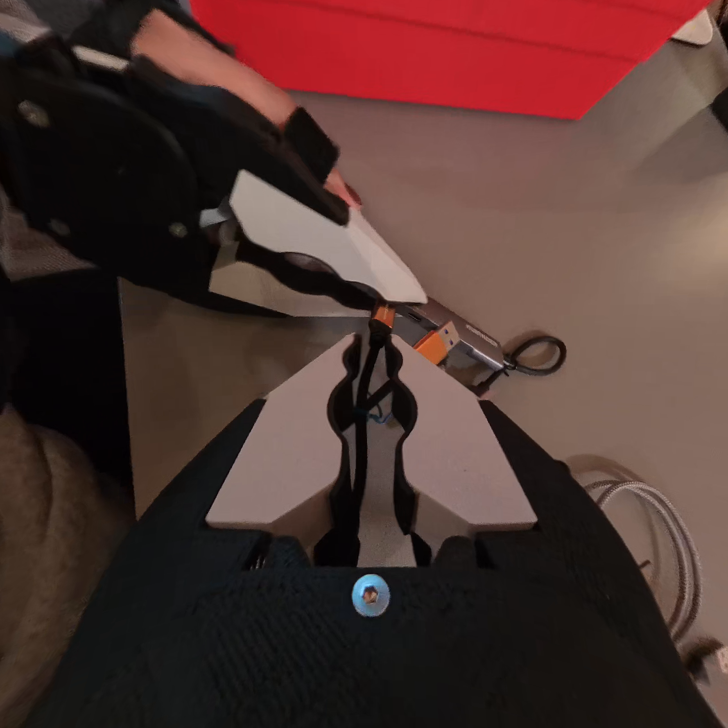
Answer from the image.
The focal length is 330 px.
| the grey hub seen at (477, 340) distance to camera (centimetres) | 18.4 |
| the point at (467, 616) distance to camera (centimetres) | 4.7 |
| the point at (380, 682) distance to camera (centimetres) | 4.1 |
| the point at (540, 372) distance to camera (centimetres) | 20.9 |
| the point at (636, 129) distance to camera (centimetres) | 28.8 |
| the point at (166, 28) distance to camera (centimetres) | 11.7 |
